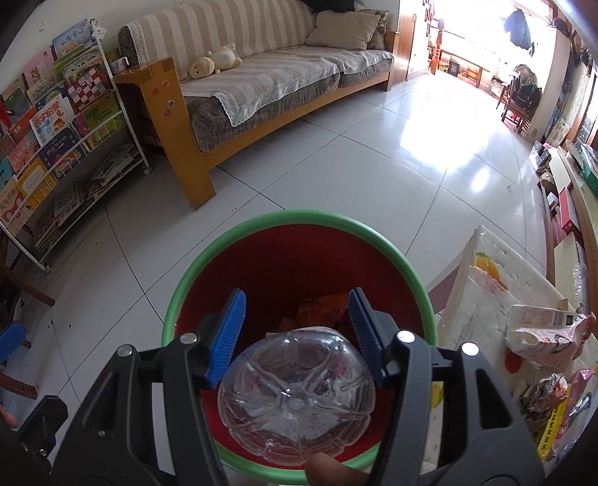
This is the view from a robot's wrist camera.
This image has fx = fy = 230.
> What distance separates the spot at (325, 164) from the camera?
99.1 cm.
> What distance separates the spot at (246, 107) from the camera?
70.5 cm.
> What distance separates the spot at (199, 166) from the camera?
75.3 cm.
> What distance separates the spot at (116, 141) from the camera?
99.1 cm.
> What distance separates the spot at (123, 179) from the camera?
102.6 cm.
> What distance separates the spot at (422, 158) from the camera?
104.5 cm.
